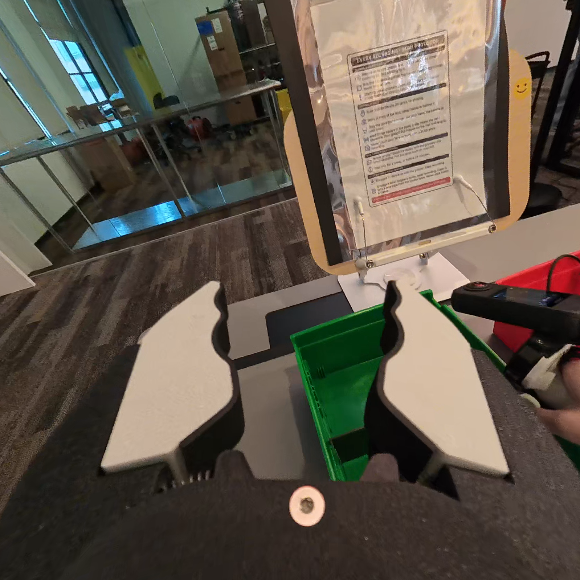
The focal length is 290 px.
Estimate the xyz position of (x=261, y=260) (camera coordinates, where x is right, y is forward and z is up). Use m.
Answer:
(-0.194, 2.154, 0.211)

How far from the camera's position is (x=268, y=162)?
397.1 cm

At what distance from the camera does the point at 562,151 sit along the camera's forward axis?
6.666 feet

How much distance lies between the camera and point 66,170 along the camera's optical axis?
14.510ft

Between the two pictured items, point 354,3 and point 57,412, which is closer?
point 354,3

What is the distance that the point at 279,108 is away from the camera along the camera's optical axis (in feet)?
14.260

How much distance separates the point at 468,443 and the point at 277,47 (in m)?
0.434

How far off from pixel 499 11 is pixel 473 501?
52.1 centimetres

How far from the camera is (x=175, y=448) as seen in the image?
62 millimetres

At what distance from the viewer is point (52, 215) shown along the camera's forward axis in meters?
3.807

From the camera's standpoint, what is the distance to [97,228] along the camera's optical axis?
340.3 centimetres

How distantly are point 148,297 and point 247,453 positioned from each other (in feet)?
6.507

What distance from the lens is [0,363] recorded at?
196.8cm

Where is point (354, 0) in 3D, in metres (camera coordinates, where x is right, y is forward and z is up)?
(0.076, 0.338, 0.325)

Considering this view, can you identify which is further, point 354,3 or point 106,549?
point 354,3

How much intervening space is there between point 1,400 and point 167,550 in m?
2.331

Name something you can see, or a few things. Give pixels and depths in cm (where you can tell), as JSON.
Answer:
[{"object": "black cable", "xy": [550, 272]}, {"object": "green bin", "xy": [339, 378], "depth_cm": 44.4}, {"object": "bagged printed sheet", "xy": [399, 122], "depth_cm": 38.1}]

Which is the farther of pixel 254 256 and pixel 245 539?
pixel 254 256
